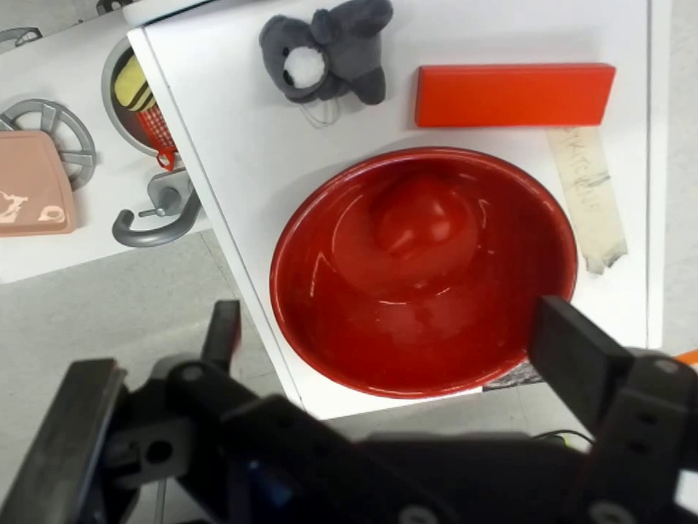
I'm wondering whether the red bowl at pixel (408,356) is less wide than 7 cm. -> No
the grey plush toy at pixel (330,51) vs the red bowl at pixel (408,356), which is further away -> red bowl
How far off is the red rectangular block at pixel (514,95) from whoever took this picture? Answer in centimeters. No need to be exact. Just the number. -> 27
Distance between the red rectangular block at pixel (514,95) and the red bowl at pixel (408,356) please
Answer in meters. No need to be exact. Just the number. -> 0.16
